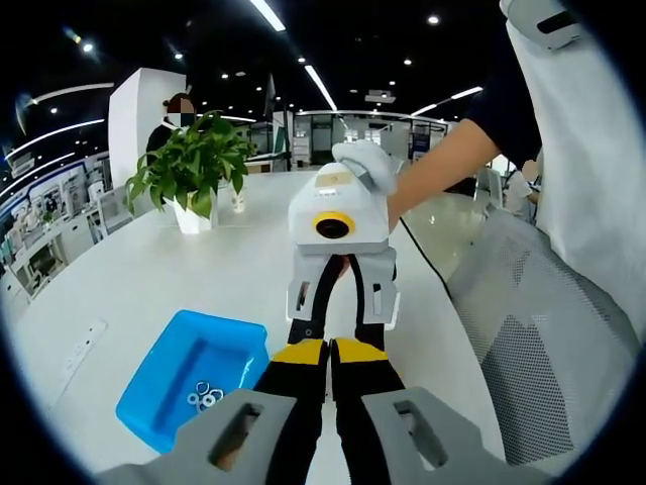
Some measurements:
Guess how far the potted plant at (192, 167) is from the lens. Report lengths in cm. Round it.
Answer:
37
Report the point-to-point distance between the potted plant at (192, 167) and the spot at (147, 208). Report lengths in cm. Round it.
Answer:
253
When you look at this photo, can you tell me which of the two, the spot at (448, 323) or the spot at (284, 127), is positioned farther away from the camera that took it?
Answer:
spot at (284, 127)
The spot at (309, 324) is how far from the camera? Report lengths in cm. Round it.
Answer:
16
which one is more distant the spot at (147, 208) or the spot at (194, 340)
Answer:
spot at (147, 208)
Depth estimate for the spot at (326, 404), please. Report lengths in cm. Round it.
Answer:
17
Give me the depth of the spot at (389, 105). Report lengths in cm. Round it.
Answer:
477
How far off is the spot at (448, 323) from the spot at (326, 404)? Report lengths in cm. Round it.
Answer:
20
